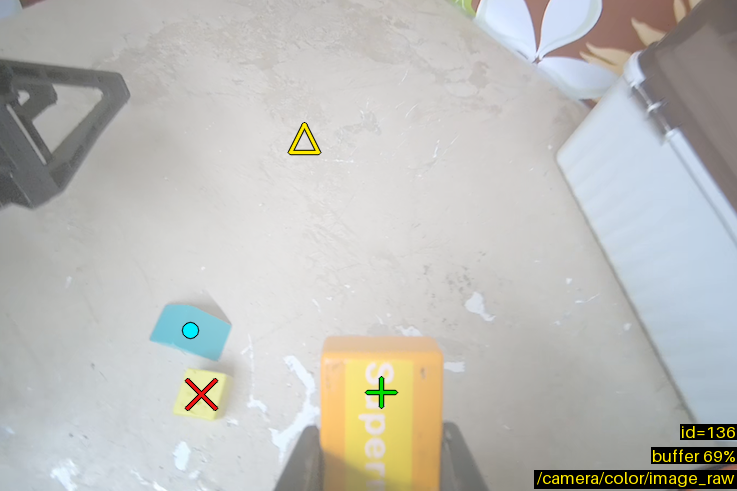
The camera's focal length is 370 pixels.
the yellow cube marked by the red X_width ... 3.3 cm.
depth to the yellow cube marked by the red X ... 26.6 cm.
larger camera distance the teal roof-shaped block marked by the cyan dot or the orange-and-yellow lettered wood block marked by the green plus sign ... The teal roof-shaped block.
